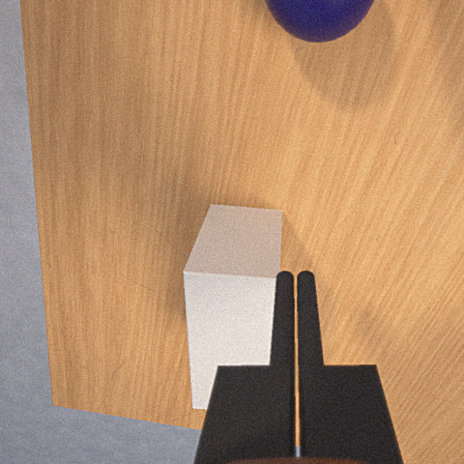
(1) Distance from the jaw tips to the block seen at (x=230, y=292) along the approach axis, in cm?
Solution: 2.0 cm ahead.
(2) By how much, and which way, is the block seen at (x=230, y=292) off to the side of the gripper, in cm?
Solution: Close to 2.7 cm to the left.
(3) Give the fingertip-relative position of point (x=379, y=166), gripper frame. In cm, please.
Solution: Move 4.4 cm to the right, 2.5 cm up and 7.9 cm forward.
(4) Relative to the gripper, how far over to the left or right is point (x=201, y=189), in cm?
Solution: For point (x=201, y=189): 5.0 cm to the left.
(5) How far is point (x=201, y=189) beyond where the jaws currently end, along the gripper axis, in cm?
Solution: Roughly 8.0 cm ahead of the tips.
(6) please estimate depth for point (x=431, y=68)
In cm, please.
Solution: I'd estimate 16.6 cm.
